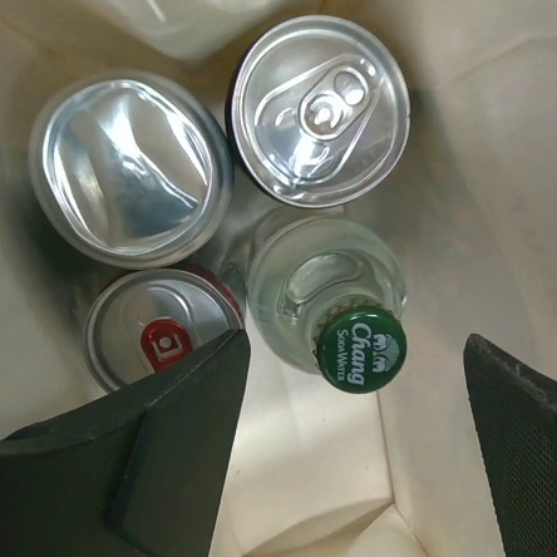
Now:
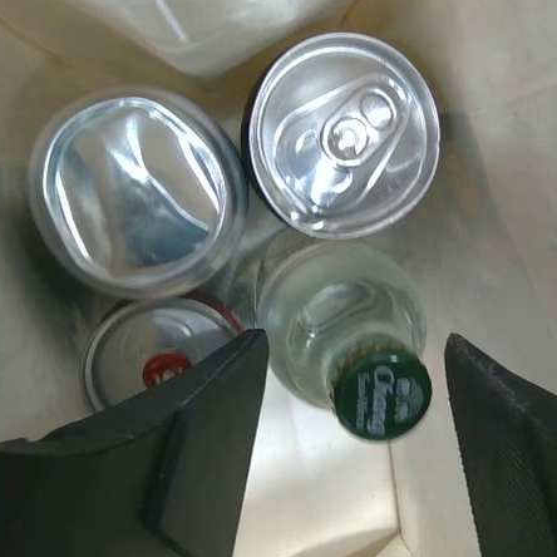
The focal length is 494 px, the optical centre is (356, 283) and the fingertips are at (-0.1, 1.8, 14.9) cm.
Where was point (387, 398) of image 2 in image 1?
[365, 351]
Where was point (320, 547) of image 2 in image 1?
[317, 517]
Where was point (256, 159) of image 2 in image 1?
[239, 136]
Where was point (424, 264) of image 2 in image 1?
[406, 238]
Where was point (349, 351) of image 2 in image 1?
[330, 311]
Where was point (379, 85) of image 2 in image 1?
[351, 64]
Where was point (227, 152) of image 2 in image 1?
[213, 130]
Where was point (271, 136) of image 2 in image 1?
[252, 113]
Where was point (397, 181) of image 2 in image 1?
[371, 153]
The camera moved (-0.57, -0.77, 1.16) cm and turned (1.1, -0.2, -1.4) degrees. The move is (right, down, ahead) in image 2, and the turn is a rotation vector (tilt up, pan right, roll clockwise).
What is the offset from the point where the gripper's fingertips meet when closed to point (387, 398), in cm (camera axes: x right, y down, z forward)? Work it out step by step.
Same point in image 1: (365, 351)
Lens distortion: small
With the camera's turn undone = (365, 351) rotated by (-1.1, 0.2, 1.4) degrees = (365, 361)
Parallax in y = 361 - 398 = -37 px
Pixels from centre = 361 - 283 = 78 px
Depth = (focal length * move down - pixels from centre * move ahead) / parallax = (494 * (-0.77) - 78 * 1.16) / (-37) = (-380.38 - 90.48) / (-37) = -470.86 / (-37) = 12.7 cm
Right of the camera = (x - centre x) * depth / focal length = (387 - 356) * 12.7 / 494 = 0.8 cm
Down from the camera = (y - centre y) * depth / focal length = (398 - 283) * 12.7 / 494 = 3.0 cm
Offset = (right, down, depth) - fingertips = (0.8, 3.0, 12.7) - (-0.1, 1.8, 14.9) = (0.9, 1.2, -2.2) cm
Would the fingertips close on that exact spot? yes
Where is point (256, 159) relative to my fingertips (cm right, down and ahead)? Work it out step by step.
Same point in image 1: (239, 136)
Lens distortion: small, but the shift is too small to rely on once the turn is undone
Estimated depth ≈ 13.0 cm
Right of the camera = (x - centre x) * depth / focal length = (256 - 356) * 13.0 / 494 = -2.6 cm
Down from the camera = (y - centre y) * depth / focal length = (159 - 283) * 13.0 / 494 = -3.3 cm
Offset = (right, down, depth) - fingertips = (-2.6, -3.3, 13.0) - (-0.1, 1.8, 14.9) = (-2.5, -5.1, -1.9) cm
Would the fingertips close on that exact spot? no
